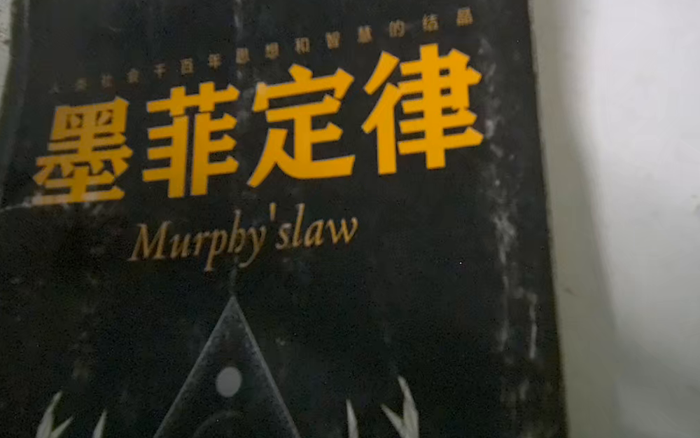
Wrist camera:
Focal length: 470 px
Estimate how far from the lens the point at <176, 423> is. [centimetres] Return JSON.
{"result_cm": 11}
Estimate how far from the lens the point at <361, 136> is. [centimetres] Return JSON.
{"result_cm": 11}
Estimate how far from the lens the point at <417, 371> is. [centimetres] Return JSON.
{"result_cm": 9}
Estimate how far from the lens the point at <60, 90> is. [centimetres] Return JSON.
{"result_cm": 16}
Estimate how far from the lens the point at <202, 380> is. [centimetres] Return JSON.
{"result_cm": 11}
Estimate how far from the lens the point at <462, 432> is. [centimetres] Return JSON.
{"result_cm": 8}
